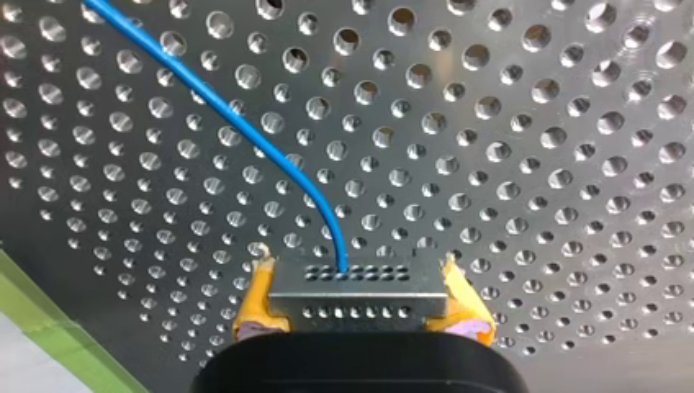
What distance is the grey connector located at 357,295 from the camera at?
12.0 centimeters
which is deeper the spot at pixel 616,51 or the spot at pixel 167,120
the spot at pixel 167,120
In this picture, how far from the camera is the spot at pixel 357,69?
17.9 centimeters
is the camera less than 50 centimeters away from the spot at pixel 280,171
Reply YES or NO.
YES
camera to the spot at pixel 359,279 distance pls
12.8 centimeters
I want to know how far the spot at pixel 15,33 is from the camera.
18.3 centimeters
